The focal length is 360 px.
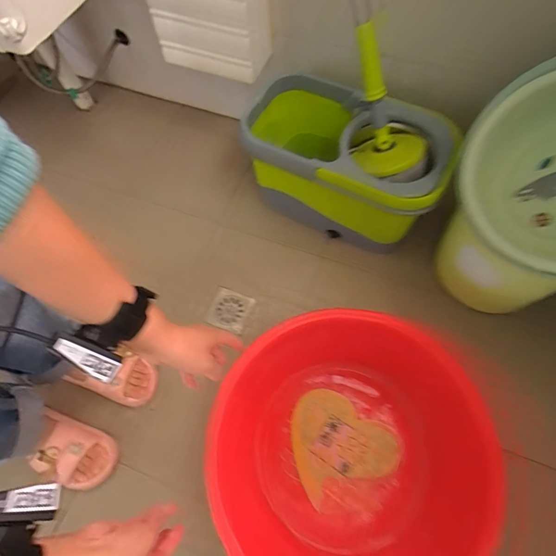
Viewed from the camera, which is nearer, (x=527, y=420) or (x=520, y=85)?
(x=520, y=85)

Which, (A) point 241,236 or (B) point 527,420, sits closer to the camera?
(B) point 527,420

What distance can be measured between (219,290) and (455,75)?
73.7cm

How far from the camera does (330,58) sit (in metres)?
0.872

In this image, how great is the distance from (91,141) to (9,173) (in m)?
1.188

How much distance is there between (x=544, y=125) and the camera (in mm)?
624

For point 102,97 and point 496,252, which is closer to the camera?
point 496,252

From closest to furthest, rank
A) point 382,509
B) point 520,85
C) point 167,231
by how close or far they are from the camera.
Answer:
point 520,85, point 382,509, point 167,231

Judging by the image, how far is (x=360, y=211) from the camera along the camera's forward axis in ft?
2.642

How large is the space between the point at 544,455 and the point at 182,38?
1.163 meters

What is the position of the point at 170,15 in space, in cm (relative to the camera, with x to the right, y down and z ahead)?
(-23.5, -57.1, 79.1)

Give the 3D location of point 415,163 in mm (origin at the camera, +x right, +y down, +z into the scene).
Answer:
(288, -240, 762)

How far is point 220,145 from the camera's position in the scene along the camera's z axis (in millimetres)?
1206

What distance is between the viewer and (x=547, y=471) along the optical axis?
0.694 metres

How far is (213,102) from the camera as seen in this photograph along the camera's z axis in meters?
1.100

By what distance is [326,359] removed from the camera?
0.793m

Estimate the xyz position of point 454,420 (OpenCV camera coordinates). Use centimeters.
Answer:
(33.1, 26.6, 68.1)

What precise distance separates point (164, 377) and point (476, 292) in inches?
27.81

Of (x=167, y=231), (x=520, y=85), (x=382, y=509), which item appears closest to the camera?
(x=520, y=85)

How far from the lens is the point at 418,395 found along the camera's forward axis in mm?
727

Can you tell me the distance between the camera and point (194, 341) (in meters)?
0.426

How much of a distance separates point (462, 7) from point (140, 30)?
0.821 m

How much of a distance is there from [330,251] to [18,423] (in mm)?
726
